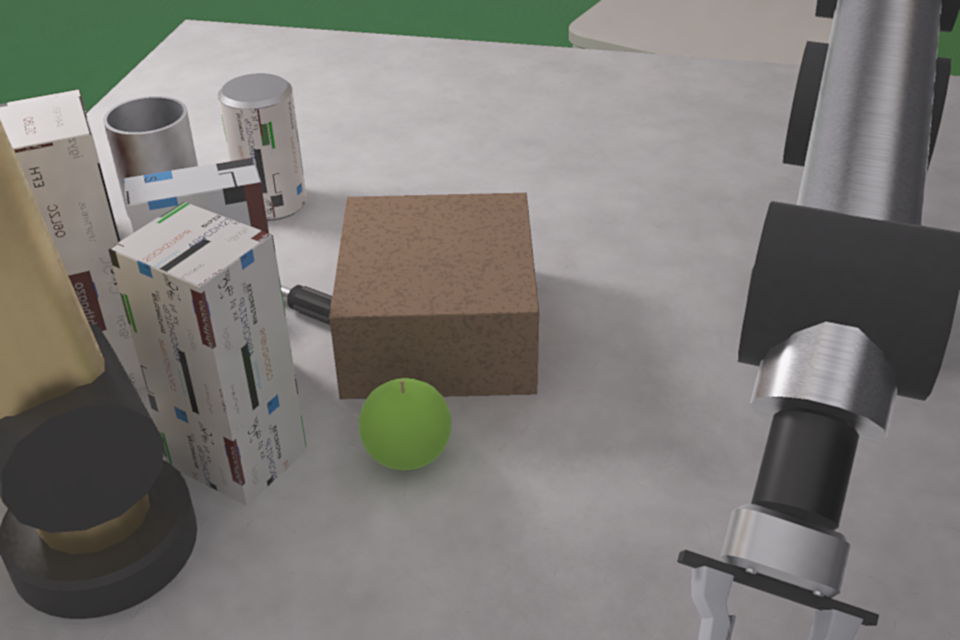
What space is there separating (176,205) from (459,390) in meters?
0.247

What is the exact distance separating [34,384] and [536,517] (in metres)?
0.326

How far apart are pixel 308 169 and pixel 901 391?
2.247 feet

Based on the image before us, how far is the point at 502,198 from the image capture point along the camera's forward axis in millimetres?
892

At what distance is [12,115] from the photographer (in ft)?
2.373

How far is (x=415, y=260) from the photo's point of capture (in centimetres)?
82.3

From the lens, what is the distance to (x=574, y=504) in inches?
28.82

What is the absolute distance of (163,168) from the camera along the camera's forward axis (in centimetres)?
97.7

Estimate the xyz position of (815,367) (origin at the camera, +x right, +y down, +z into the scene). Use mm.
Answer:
(166, 23, 536)

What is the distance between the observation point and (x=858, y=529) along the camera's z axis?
2.333 ft

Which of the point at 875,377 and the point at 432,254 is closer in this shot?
the point at 875,377

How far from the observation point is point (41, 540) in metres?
0.669

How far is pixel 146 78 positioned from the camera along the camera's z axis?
4.139 feet

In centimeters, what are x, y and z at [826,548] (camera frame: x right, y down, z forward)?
(16.9, 11.1, 52.8)

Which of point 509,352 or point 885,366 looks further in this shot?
point 509,352

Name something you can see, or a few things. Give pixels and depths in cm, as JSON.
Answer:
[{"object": "can", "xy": [266, 137], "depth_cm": 96.0}]

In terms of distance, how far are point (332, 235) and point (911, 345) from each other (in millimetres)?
585

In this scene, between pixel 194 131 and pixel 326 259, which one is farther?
pixel 194 131
